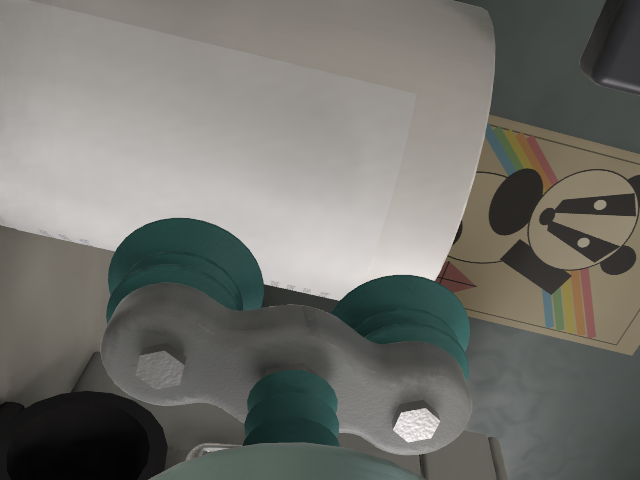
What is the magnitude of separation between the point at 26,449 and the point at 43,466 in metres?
0.022

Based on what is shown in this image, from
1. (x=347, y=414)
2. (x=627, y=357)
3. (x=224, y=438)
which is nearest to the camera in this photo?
(x=347, y=414)

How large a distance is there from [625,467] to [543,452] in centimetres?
7.5

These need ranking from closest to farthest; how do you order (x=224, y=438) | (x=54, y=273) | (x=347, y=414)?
(x=347, y=414)
(x=54, y=273)
(x=224, y=438)

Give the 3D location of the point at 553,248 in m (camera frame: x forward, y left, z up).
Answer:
(0.426, -0.165, -0.006)

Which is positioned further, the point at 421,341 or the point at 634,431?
the point at 634,431

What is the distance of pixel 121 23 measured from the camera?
0.173m

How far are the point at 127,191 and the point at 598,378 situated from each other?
0.431 m

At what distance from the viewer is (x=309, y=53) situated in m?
0.178

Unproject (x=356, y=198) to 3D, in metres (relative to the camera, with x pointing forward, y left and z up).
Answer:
(0.182, -0.011, 0.013)

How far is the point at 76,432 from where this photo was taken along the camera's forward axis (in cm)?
30.3

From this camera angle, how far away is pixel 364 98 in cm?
17.7

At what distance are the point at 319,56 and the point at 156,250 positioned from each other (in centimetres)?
8.7

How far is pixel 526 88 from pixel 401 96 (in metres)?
0.225

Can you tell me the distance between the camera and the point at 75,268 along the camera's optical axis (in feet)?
1.144

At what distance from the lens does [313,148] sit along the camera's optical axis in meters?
0.178

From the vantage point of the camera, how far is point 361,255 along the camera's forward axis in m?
0.193

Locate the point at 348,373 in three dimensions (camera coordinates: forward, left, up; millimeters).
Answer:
(109, -5, -24)

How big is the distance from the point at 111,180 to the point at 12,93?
36 millimetres

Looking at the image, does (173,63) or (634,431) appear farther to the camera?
(634,431)

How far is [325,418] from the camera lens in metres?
0.100

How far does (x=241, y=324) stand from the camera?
108 millimetres
